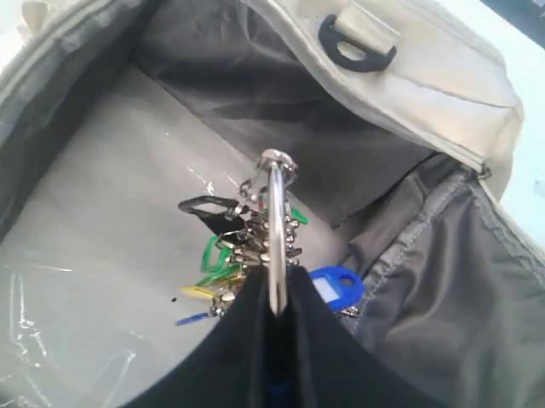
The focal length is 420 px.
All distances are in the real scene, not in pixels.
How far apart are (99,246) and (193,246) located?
6.5cm

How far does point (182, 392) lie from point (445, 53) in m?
0.284

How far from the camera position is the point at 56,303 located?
10.72 inches

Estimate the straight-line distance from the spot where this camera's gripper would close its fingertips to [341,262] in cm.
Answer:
20.4

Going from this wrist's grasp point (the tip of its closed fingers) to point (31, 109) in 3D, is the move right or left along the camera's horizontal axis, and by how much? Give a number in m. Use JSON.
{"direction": "left", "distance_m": 0.121}

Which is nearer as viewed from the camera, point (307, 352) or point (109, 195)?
point (307, 352)

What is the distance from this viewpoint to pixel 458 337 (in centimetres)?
31.9

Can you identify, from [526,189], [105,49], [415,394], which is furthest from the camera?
[526,189]

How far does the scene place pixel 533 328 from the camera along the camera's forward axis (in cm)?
31.5

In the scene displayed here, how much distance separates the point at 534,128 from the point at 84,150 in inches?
18.88

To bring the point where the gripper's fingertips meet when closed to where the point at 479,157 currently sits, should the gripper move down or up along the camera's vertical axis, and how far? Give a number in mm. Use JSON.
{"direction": "up", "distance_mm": 49}

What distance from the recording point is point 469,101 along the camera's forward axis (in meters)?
0.270

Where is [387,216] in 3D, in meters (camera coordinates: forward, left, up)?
(0.308, -0.085, -0.023)

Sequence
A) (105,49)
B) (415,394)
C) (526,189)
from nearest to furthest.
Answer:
(415,394) < (105,49) < (526,189)

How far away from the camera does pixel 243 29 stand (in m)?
0.289

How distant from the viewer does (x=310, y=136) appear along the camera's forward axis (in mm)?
313

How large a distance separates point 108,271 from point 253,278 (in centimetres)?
21.6

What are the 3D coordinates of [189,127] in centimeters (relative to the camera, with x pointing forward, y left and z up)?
(34.1, 6.6, 4.7)

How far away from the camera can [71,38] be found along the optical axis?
0.216 meters

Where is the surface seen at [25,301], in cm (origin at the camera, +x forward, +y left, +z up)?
(26.6, 15.4, -7.3)

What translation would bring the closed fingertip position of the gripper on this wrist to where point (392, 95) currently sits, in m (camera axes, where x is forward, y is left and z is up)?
(0.150, -0.076, 0.089)

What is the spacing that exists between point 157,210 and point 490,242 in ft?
0.784

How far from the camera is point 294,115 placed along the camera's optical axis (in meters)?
0.311

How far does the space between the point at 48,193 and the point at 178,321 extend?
12.6 centimetres

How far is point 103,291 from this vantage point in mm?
285

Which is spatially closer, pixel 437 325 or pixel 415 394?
pixel 415 394

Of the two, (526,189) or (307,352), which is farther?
(526,189)
